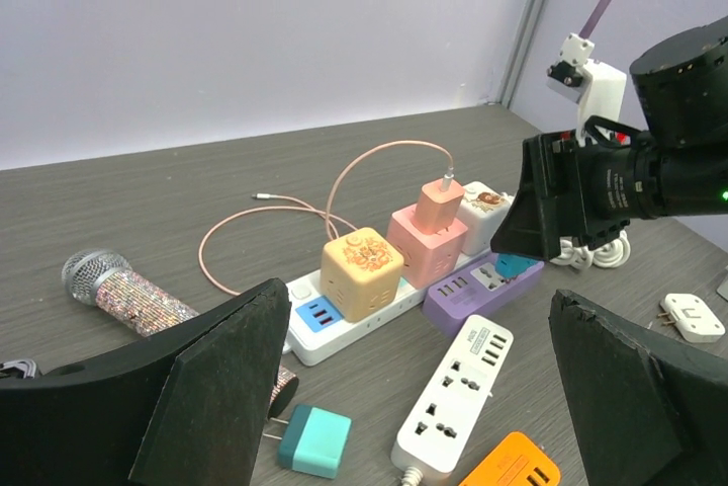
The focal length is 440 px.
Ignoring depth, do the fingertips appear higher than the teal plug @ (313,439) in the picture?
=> Yep.
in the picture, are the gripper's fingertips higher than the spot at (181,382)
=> Yep.
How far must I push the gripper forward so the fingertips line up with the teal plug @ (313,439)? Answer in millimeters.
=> About 13 mm along the axis.
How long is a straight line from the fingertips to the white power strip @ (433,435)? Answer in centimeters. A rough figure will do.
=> I estimate 22 cm.
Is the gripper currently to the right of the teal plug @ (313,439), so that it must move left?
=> Yep.
